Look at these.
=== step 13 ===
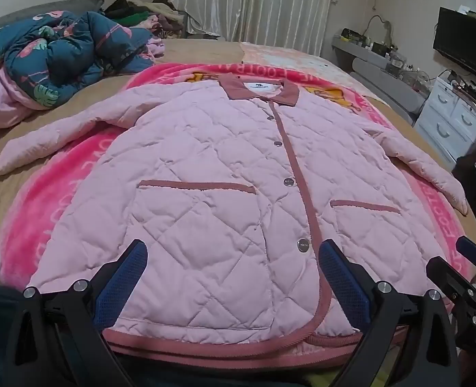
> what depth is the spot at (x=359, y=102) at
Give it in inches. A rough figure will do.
25 inches
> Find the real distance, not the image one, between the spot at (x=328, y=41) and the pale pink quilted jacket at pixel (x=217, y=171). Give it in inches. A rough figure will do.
121 inches
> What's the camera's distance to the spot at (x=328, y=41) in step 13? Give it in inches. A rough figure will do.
84 inches
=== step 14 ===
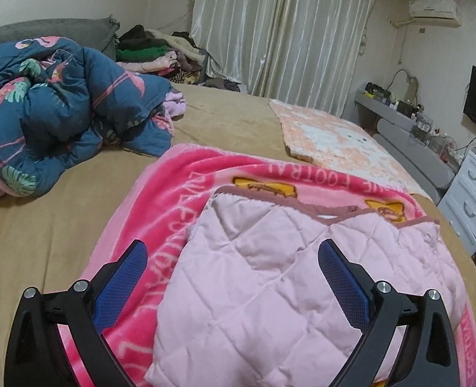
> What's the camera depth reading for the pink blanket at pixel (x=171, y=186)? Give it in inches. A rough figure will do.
17 inches
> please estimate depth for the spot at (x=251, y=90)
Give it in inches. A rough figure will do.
89 inches
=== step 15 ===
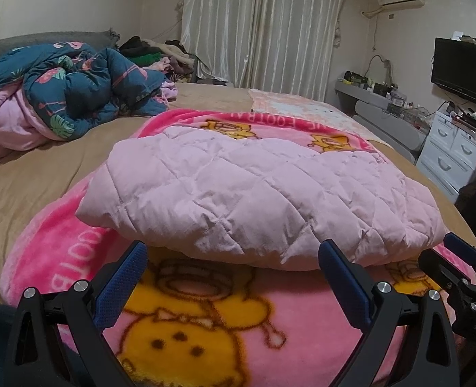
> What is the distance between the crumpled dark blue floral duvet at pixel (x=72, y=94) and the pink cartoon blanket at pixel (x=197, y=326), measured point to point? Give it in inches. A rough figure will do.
33 inches
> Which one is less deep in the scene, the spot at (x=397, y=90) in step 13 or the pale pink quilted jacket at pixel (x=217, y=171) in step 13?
the pale pink quilted jacket at pixel (x=217, y=171) in step 13
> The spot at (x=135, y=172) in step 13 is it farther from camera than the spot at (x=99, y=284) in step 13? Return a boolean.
true
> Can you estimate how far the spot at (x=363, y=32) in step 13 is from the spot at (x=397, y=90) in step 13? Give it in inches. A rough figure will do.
62 inches
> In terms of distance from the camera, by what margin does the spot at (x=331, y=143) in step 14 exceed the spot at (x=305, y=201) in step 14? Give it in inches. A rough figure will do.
16 inches
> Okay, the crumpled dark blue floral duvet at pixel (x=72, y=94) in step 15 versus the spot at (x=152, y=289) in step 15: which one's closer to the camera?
the spot at (x=152, y=289) in step 15
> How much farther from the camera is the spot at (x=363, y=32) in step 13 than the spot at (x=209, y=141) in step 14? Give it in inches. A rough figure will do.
47 inches
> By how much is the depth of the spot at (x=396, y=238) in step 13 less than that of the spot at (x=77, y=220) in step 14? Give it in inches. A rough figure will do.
5 inches
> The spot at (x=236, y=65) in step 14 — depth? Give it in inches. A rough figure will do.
85 inches
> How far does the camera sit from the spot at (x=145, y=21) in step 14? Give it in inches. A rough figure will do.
69 inches
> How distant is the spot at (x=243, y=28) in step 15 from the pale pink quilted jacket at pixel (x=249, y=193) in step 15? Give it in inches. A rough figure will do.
109 inches
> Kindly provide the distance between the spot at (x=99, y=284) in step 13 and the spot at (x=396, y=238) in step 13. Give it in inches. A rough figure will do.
12 inches
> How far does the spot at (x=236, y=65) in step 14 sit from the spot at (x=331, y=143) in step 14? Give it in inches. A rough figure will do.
73 inches
